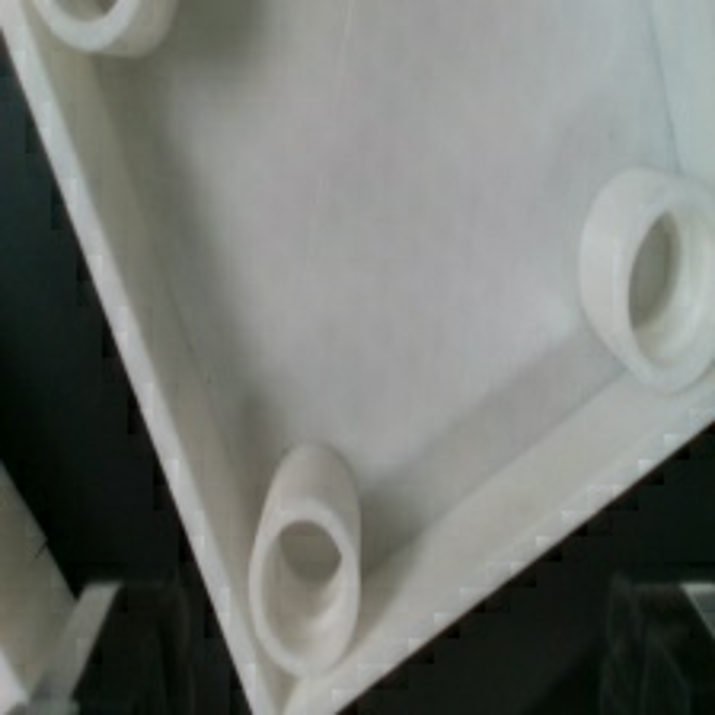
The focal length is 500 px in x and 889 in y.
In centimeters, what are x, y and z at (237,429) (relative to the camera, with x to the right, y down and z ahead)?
(-4.3, 1.5, 17.2)

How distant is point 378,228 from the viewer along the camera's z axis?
162 mm

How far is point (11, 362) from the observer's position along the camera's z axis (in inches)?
6.50

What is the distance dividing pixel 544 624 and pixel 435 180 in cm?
10.0

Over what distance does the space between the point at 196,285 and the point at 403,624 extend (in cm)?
9.0

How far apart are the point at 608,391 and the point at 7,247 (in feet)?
0.64

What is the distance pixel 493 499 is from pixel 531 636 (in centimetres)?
3.8

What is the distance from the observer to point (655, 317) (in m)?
0.16

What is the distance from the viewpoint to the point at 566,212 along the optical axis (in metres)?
0.16

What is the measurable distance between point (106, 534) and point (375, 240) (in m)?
0.11

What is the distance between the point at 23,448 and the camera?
0.17 metres

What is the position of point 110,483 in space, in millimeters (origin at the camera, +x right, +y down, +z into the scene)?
(-86, 25, 172)

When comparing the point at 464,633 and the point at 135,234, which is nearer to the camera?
the point at 135,234

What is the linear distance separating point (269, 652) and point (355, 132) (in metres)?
0.10

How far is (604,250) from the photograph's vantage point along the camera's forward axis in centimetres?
14.9

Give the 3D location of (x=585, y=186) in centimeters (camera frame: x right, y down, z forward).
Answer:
(7.1, -3.0, 16.1)

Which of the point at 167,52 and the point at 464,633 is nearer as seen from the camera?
the point at 167,52

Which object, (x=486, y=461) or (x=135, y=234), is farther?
(x=486, y=461)

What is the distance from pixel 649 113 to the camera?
0.16m

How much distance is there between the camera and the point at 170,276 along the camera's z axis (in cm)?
16.3

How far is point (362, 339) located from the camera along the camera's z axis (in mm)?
168
